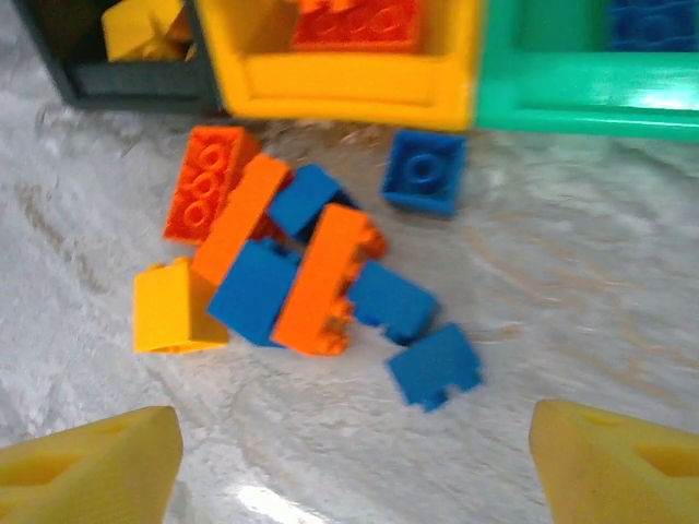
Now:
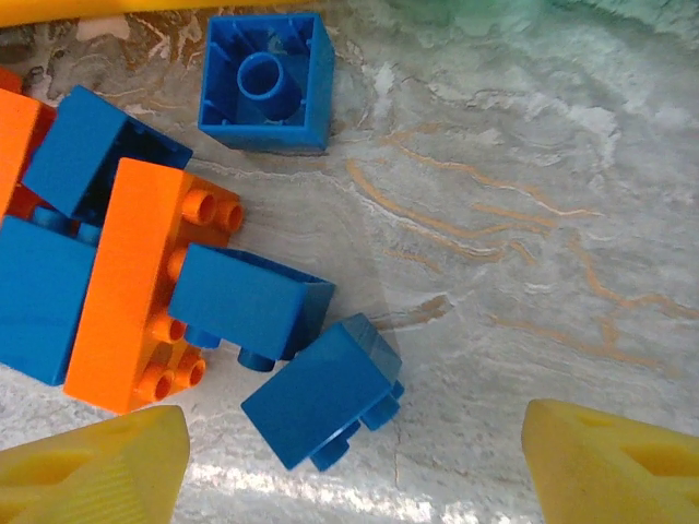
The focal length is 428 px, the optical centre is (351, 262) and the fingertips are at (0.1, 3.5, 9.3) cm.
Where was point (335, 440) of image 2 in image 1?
[438, 395]
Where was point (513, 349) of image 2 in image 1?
[562, 368]
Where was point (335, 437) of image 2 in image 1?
[439, 392]
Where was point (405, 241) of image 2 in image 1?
[498, 284]
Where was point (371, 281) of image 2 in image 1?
[470, 307]
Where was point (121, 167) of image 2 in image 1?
[330, 208]
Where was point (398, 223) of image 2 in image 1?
[494, 272]
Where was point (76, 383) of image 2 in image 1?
[283, 333]
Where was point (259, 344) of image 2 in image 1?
[402, 325]
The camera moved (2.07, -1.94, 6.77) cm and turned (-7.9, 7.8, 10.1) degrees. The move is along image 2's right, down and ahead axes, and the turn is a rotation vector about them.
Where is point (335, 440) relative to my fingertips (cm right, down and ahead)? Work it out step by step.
Match in image 1: (438, 395)
Lens distortion: small
Corrected for the turn = (438, 395) rotated by (7.9, -7.8, -10.1) degrees = (393, 319)
Shift in y = 319 - 440 = -121 px
Pixels from centre = 319 - 262 = 57 px
Depth = (focal length · move down - pixels from centre · move ahead) / shift = (428 · (-1.94) - 57 · 6.77) / (-121) = (-830.32 - 385.89) / (-121) = -1216.21 / (-121) = 10.1 cm
Right of the camera = (x - centre x) · depth / focal length = (335 - 351) · 10.1 / 428 = -0.4 cm
Down from the camera = (y - centre y) · depth / focal length = (440 - 262) · 10.1 / 428 = 4.2 cm
From the fingertips = (right, down, depth) - fingertips = (-0.4, 4.2, 10.1) - (0.1, 3.5, 9.3) = (-0.5, 0.7, 0.8) cm
Would closing now pinch that exact spot? yes
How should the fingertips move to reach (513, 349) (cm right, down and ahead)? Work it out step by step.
Match in image 1: (562, 368)
Lens distortion: small
Corrected for the turn = (562, 368) rotated by (7.9, -7.8, -10.1) degrees = (500, 273)
Shift in y = 273 - 349 = -76 px
Pixels from centre = 273 - 262 = 11 px
Depth = (focal length · move down - pixels from centre · move ahead) / shift = (428 · (-1.94) - 11 · 6.77) / (-76) = (-830.32 - 74.47) / (-76) = -904.79 / (-76) = 11.9 cm
Right of the camera = (x - centre x) · depth / focal length = (513 - 351) · 11.9 / 428 = 4.5 cm
Down from the camera = (y - centre y) · depth / focal length = (349 - 262) · 11.9 / 428 = 2.4 cm
From the fingertips = (right, down, depth) - fingertips = (4.5, 2.4, 11.9) - (0.1, 3.5, 9.3) = (4.4, -1.1, 2.6) cm
Would closing now pinch that exact spot? no
